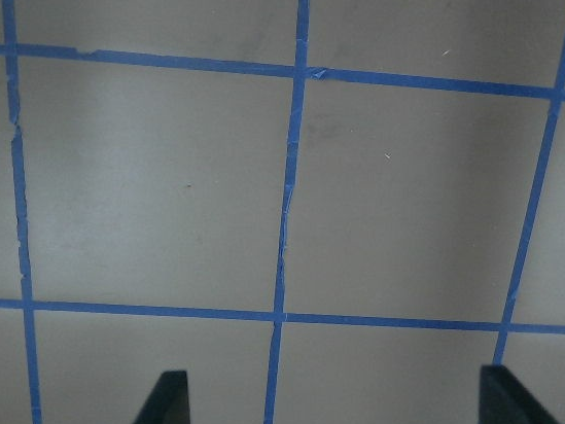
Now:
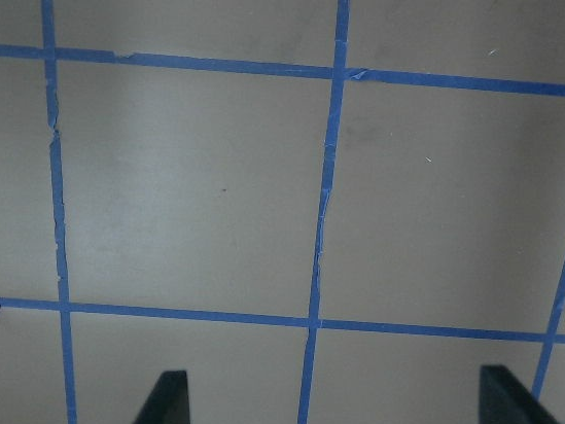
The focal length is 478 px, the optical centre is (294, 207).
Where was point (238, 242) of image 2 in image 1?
[203, 238]
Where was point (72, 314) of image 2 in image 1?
[36, 312]
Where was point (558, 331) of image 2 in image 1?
[512, 321]
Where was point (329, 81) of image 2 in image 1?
[291, 80]
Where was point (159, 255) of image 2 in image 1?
[123, 252]
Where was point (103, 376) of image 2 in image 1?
[68, 374]
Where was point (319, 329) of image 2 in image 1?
[284, 323]
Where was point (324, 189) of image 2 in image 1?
[287, 185]
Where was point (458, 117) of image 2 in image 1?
[415, 115]
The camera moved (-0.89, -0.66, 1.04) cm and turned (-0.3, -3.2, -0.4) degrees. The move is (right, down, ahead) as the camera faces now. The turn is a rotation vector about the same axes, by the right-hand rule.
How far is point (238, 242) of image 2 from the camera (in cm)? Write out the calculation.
Match in image 1: (203, 238)
Lens distortion: small
With the camera's turn undone = (203, 238) rotated by (0.3, 3.2, 0.4) degrees = (230, 235)
Parallax in x = 230 - 238 = -8 px, too small to triangulate
Depth by eye ≈ 44.6 cm
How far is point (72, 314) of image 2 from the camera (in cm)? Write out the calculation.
Match in image 1: (36, 312)
Lens distortion: small
With the camera's turn undone = (36, 312) rotated by (0.3, 3.2, 0.4) degrees = (69, 305)
Parallax in y = 305 - 314 = -9 px, too small to triangulate
Depth by eye ≈ 46.7 cm
